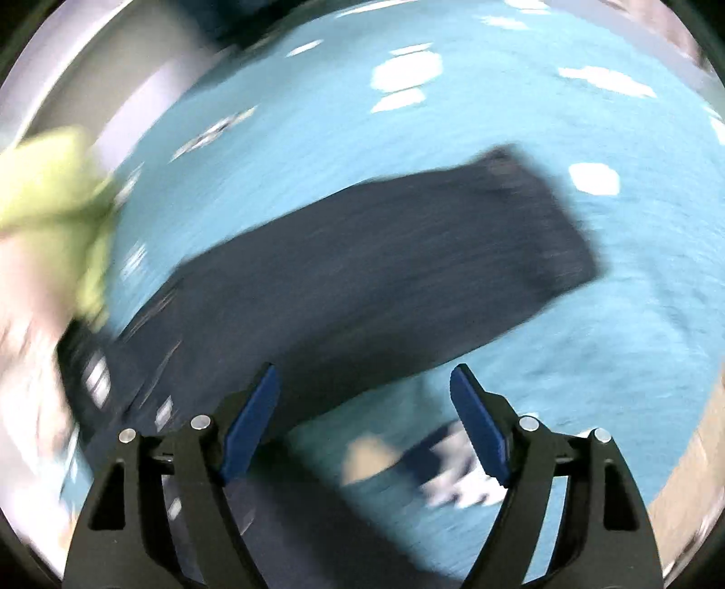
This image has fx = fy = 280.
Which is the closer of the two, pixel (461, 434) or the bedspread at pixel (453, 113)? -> Pixel (461, 434)
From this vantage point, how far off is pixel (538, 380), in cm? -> 14.7 cm
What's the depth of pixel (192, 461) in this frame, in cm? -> 5.5 cm
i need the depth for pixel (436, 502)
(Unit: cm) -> 14.2 cm
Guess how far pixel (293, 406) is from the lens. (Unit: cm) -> 19.0 cm
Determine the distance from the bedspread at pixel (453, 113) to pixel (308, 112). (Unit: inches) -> 7.1 in
